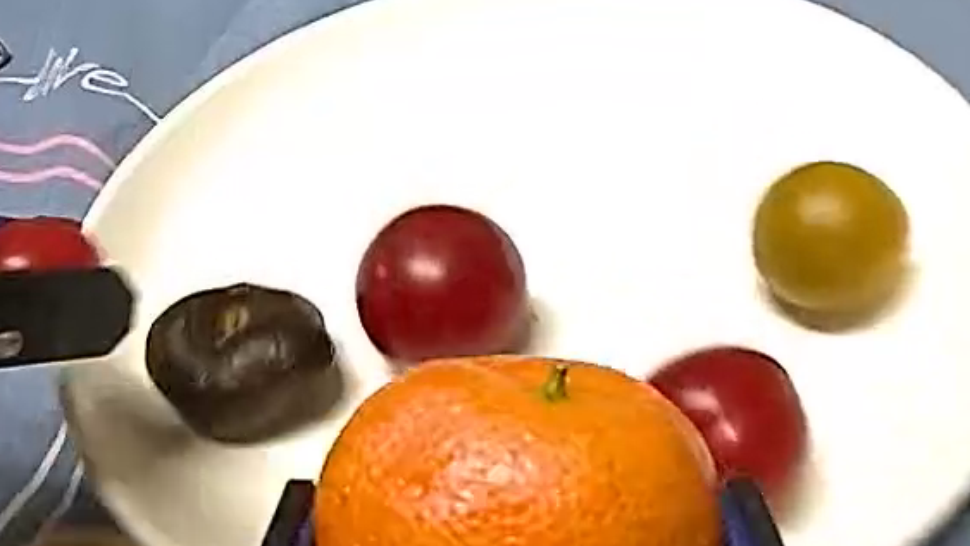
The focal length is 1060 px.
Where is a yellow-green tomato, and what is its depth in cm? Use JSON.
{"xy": [831, 240], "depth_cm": 24.9}
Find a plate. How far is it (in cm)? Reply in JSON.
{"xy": [543, 81], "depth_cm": 35.3}
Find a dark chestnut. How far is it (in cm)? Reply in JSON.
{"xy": [236, 335], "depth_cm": 24.9}
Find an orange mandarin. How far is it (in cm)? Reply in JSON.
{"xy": [516, 533], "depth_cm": 9.4}
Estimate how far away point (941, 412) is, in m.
0.224
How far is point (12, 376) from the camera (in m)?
0.286
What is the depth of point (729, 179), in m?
0.313
